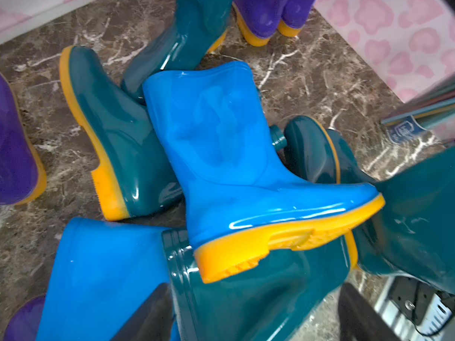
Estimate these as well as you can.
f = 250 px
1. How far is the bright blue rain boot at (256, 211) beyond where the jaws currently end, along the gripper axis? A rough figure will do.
Around 14 cm
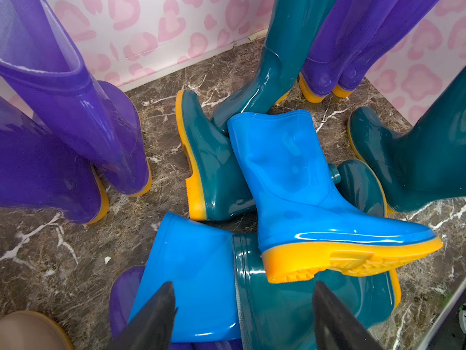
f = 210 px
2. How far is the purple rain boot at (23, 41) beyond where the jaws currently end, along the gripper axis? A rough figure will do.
Around 11 cm
